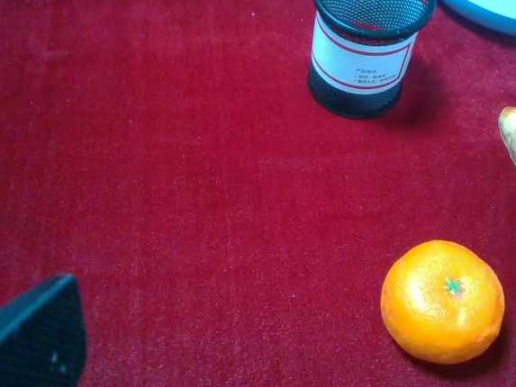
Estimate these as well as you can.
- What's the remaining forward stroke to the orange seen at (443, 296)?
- approx. 0.162 meters
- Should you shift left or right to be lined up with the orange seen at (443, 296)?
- right
